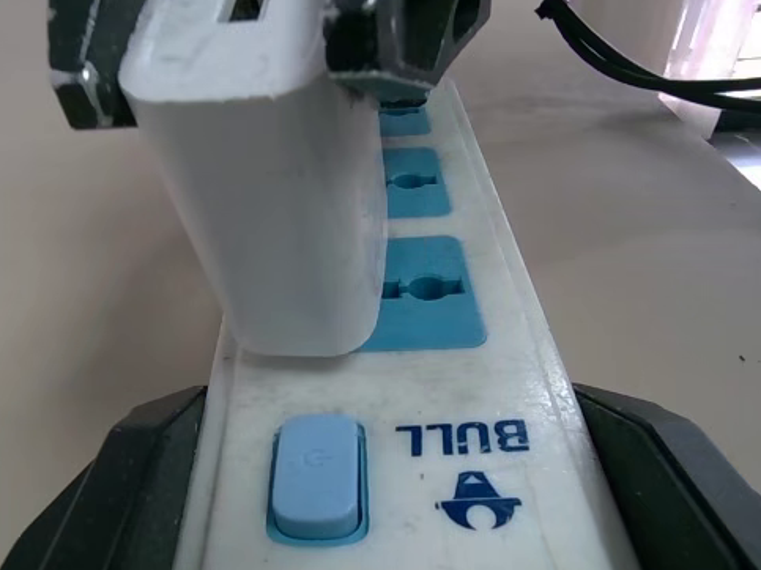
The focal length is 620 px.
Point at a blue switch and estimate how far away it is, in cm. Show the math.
Location: (317, 487)
Edge pixels: (273, 478), (363, 478)
Apparent size = 363 − 273 = 90 px
Actual size ≈ 1.2 cm
Depth = focal length × actual size ÷ apparent size = 620 × 1.2 ÷ 90 = 8.3 cm
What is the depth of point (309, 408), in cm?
9.5
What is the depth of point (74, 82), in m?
0.063
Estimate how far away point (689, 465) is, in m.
0.072
